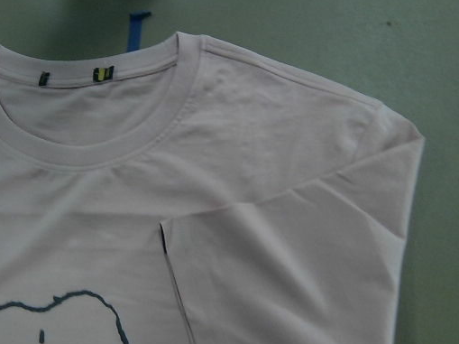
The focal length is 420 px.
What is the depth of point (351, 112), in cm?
27.9
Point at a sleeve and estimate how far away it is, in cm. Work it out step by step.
Location: (285, 278)
Edge pixels: (165, 252), (403, 252)
Apparent size = 403 − 165 = 238 px
Actual size ≈ 14.6 cm
Distance from the camera = focal length × actual size / apparent size = 420 × 14.6 / 238 = 25.8 cm
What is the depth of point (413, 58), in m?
0.28
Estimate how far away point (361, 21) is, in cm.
29.9
